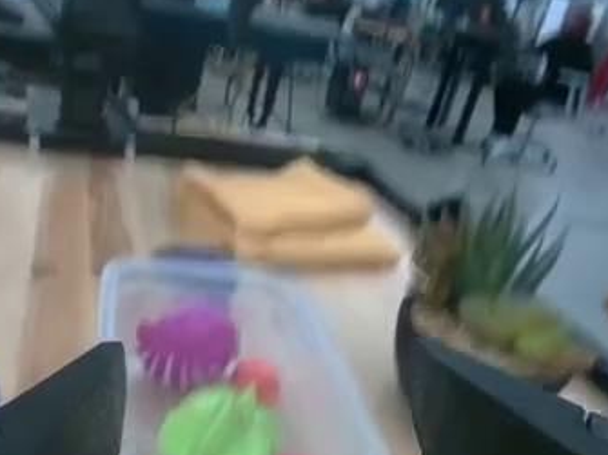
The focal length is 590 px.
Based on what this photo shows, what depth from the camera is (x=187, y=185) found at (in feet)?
1.762

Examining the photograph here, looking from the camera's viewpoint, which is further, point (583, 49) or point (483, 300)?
point (583, 49)

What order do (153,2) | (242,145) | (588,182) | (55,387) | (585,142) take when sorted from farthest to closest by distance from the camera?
(585,142) → (588,182) → (153,2) → (242,145) → (55,387)

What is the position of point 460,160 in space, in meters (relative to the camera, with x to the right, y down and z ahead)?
(1.141, -0.493, 4.694)

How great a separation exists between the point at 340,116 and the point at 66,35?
4.486m

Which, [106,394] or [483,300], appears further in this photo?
[483,300]

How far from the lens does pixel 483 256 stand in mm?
373

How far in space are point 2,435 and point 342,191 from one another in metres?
0.566

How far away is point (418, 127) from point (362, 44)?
2.797 feet

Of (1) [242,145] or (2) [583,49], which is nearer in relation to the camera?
(1) [242,145]

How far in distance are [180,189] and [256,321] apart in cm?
18.3

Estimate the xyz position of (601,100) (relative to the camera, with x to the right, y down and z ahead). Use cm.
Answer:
(238.0, -101.9, 528.4)

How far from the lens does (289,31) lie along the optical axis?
1124 millimetres

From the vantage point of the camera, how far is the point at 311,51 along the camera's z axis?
3.813 ft

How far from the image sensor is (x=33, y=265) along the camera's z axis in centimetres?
41.0

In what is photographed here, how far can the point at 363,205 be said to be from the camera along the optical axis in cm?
60.9

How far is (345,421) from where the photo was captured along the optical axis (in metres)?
0.275

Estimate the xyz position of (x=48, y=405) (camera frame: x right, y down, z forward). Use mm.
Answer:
(-33, 23, 72)

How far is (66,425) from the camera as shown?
0.227ft

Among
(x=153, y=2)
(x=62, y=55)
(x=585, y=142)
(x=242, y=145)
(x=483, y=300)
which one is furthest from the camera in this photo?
(x=585, y=142)

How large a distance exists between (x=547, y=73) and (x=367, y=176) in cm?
432.6

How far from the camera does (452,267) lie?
0.373 m

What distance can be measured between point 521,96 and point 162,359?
15.811ft
